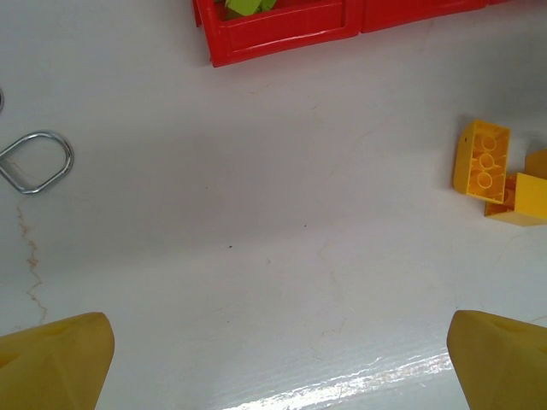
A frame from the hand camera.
The physical length of the yellow-orange lego located at <483, 147> comes to roughly 6.2 centimeters.
